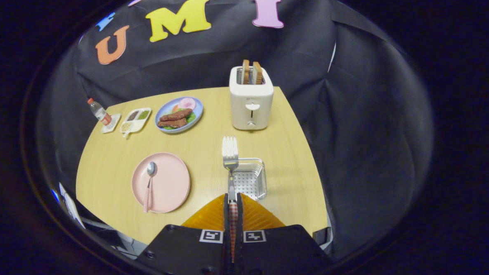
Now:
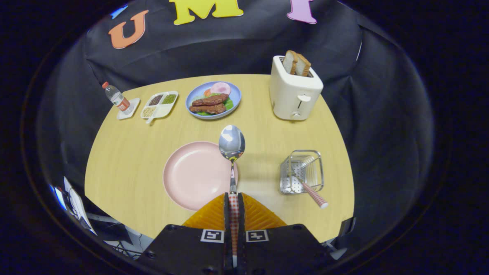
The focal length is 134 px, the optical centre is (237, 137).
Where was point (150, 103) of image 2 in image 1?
[128, 118]
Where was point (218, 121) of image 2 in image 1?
[181, 135]
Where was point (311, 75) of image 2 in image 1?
[264, 82]
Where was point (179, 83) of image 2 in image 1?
[154, 99]
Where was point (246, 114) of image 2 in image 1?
[207, 127]
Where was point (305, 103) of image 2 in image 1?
[256, 112]
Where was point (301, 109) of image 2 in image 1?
[255, 118]
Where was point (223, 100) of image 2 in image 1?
[185, 115]
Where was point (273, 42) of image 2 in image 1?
[240, 53]
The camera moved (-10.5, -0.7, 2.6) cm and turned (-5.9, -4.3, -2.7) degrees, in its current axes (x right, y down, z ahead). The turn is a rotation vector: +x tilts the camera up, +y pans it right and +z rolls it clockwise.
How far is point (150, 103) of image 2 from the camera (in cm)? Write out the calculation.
Match in image 1: (128, 118)
Lens distortion: too large to triangulate
Depth ≈ 47.7 cm
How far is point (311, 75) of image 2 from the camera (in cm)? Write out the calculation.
Match in image 1: (264, 82)
Lens distortion: too large to triangulate
Depth ≈ 31.9 cm
